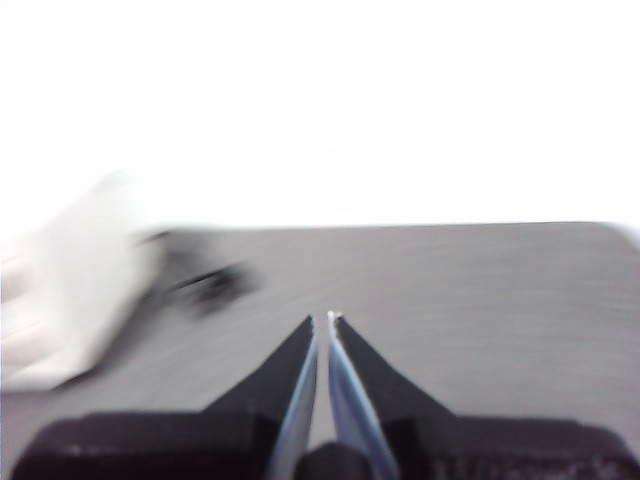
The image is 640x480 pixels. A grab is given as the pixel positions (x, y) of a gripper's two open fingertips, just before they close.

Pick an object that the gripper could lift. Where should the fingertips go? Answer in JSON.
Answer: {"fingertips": [[181, 294], [241, 291]]}

